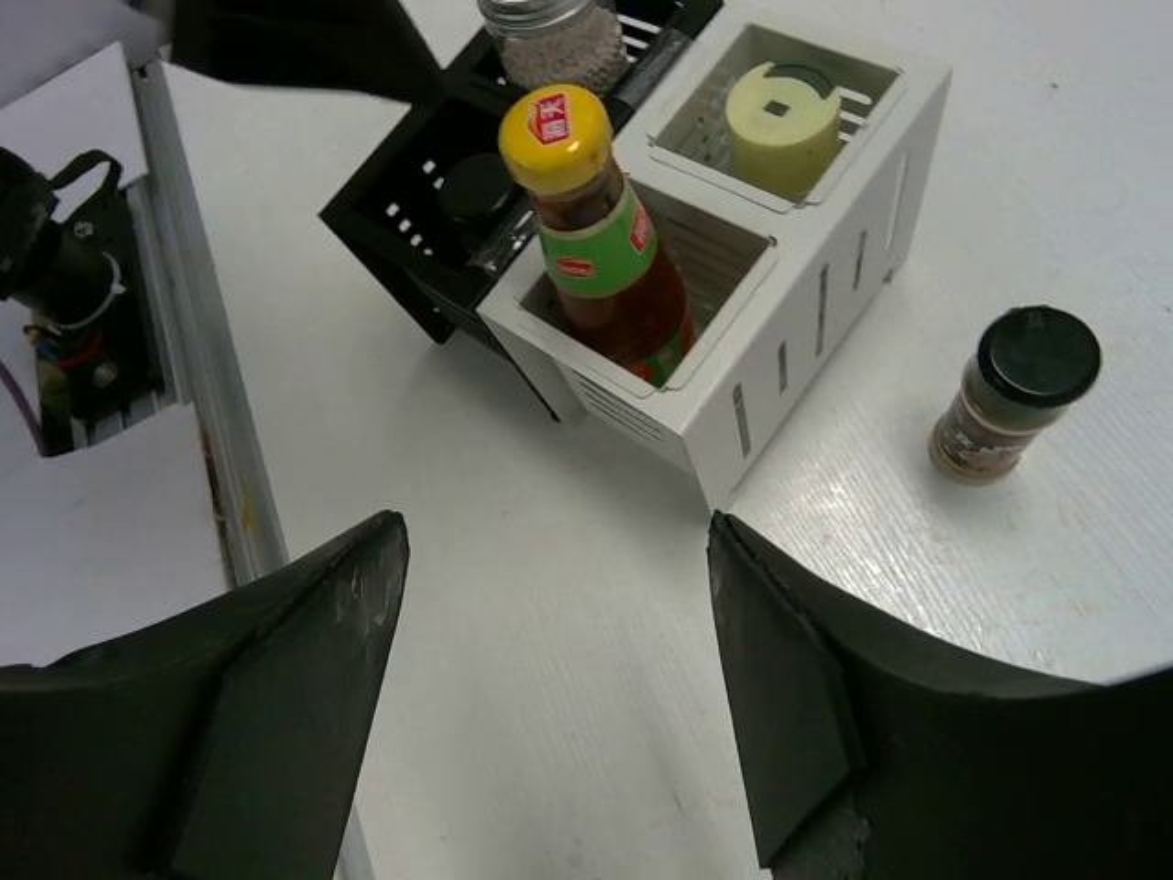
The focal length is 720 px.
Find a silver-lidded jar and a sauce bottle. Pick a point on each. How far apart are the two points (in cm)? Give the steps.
Silver-lidded jar: at (552, 41), depth ≈ 31.1 cm
Sauce bottle: at (620, 288), depth ≈ 25.8 cm
Gap across the image ≈ 12.3 cm
Depth gap = 31.1 − 25.8 = 5.3 cm
Straight-line distance = √(gap across the image² + depth gap²) = √(12.3² + 5.3²) = 13.4 cm
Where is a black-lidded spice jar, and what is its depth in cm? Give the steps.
Location: (1036, 362)
Edges: (973, 358), (1044, 427)
Apparent size = √((1044 − 973)² + (427 − 358)²) = 99 px
True size ≈ 3.9 cm
Distance from the camera = focal length × true size ÷ apparent size = 720 × 3.9 ÷ 99 = 28.4 cm
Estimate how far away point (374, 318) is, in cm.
48.2
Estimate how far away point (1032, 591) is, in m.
0.329
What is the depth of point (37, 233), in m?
0.463
